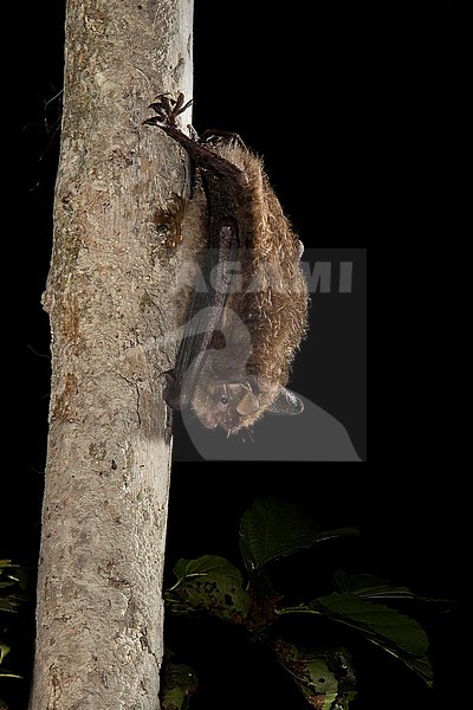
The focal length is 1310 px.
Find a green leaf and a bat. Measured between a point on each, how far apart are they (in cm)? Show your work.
Green leaf: pixel (376, 627), depth ≈ 36.0 cm
Bat: pixel (239, 285), depth ≈ 37.1 cm
Offset across the image ≈ 10.2 cm
Depth offset = 37.1 - 36.0 = 1.1 cm
Total distance = √(offset across the image² + depth offset²) = √(10.2² + 1.1²) = 10.3 cm
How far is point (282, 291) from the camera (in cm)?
38.5
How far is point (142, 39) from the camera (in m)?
0.33
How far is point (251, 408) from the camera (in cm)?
41.2
